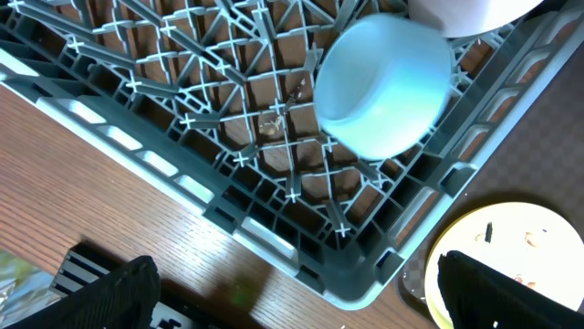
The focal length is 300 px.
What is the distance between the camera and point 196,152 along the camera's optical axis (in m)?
0.333

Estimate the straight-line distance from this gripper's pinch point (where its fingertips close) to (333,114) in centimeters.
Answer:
17.6

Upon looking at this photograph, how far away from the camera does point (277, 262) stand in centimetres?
25.4

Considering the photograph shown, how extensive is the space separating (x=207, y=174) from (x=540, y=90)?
0.993ft

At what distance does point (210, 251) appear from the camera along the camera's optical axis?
1.185 feet

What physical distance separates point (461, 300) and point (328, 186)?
9.99 inches

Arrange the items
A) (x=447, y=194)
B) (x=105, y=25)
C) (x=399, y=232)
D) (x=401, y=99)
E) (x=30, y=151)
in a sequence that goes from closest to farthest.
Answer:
1. (x=401, y=99)
2. (x=447, y=194)
3. (x=399, y=232)
4. (x=105, y=25)
5. (x=30, y=151)

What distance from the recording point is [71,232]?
358mm

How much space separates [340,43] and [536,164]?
0.272 metres

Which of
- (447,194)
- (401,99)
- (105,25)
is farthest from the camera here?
(105,25)

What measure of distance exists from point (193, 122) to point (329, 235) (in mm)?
192

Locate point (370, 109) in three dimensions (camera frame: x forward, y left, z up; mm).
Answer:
(227, -59, 43)

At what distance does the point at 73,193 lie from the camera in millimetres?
350

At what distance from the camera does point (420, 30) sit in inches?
8.94

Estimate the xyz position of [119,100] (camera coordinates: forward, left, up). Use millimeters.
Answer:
(322, 192, 71)

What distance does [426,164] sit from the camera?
312 millimetres

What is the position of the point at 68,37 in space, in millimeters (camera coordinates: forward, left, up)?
(308, 237, 135)

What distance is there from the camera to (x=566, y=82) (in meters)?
0.324

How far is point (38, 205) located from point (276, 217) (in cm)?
28.9

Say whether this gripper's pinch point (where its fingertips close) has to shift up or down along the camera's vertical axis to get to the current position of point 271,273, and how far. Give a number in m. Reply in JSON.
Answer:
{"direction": "down", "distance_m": 0.100}

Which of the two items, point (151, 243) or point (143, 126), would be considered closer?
point (143, 126)

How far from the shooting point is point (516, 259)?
13.72 inches

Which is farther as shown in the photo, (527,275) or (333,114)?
(527,275)

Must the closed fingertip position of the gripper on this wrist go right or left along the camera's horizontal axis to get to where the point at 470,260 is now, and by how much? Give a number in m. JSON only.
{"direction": "right", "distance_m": 0.050}

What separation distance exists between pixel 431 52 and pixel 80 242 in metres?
0.428

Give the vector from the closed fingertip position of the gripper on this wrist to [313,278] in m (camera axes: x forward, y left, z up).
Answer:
(0.180, -0.019, -0.071)
